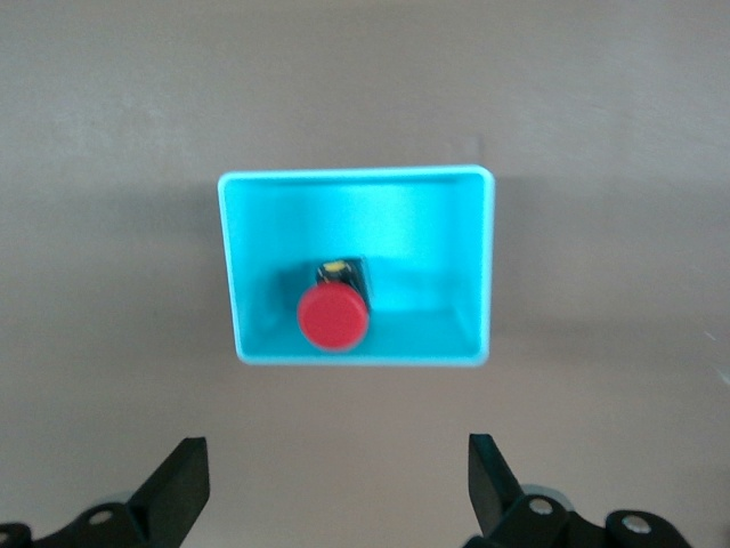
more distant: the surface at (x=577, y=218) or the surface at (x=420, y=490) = the surface at (x=420, y=490)
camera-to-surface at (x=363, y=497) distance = 36.0 cm
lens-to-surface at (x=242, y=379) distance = 34.0 cm
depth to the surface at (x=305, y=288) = 31.7 cm
